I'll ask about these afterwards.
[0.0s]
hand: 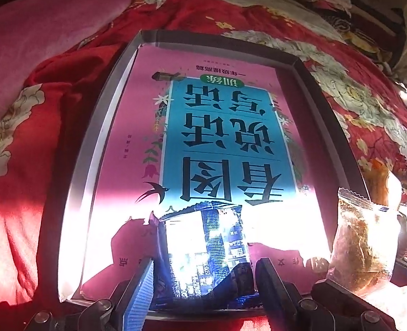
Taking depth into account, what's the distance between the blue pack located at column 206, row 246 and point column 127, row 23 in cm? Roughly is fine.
39 cm
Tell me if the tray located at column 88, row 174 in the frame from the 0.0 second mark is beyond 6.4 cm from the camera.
yes
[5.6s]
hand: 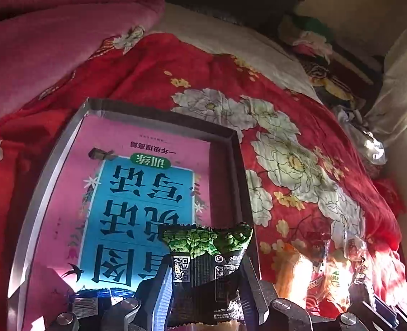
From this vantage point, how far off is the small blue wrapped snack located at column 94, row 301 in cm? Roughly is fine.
13 cm
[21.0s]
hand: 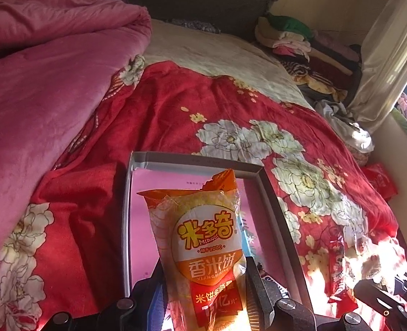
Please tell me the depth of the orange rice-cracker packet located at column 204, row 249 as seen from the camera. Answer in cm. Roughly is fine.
9 cm
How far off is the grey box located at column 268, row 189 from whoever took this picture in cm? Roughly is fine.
36 cm
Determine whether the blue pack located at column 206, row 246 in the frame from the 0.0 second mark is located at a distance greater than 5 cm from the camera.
yes
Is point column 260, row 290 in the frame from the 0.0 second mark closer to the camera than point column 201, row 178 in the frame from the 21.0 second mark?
yes
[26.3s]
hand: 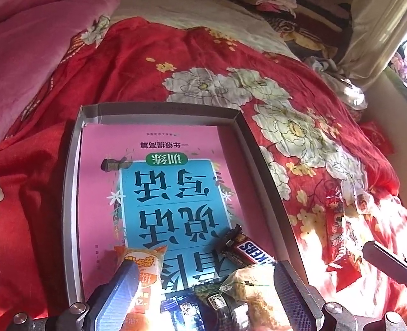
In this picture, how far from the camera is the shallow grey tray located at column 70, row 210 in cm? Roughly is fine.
18 cm
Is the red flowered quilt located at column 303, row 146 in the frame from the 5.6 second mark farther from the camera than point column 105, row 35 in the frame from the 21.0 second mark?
no
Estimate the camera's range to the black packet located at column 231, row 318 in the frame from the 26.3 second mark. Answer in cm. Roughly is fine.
15 cm
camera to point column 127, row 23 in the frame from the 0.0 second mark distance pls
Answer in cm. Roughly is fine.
32 cm
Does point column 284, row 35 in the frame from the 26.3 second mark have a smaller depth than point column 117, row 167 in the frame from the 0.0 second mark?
no
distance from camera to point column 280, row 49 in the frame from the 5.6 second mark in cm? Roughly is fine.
132 cm
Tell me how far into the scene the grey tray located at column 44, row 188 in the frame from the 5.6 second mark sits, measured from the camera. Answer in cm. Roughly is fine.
19 cm
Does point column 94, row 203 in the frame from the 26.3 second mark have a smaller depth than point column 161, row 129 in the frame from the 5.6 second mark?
yes
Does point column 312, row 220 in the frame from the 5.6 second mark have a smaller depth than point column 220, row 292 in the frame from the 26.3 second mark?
no
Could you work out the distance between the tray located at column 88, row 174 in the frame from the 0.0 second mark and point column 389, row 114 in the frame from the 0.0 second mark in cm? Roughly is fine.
46 cm
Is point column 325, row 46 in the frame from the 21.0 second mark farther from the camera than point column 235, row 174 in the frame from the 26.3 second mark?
yes
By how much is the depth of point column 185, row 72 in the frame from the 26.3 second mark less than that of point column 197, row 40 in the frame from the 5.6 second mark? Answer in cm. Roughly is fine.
35 cm
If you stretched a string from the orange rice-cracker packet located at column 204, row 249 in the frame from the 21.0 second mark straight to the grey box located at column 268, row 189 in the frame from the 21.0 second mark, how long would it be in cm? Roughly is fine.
29 cm
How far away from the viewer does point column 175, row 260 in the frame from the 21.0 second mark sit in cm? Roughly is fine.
9 cm
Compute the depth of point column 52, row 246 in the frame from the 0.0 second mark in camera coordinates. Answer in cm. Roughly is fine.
12 cm
